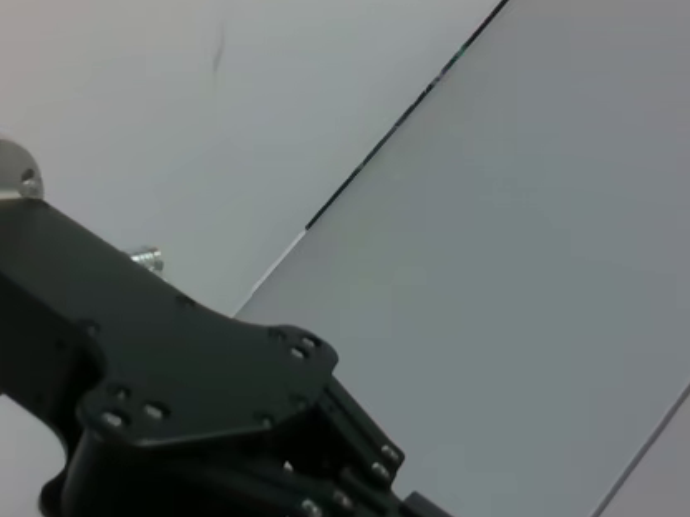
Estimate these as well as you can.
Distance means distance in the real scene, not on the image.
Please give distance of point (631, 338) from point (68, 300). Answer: 19.1 inches
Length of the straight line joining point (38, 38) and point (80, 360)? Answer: 21.6 inches
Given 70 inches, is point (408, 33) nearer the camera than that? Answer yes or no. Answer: yes
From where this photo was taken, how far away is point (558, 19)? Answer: 33.6 inches
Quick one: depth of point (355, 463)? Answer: 8.4 inches
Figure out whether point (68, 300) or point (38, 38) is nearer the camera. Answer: point (68, 300)
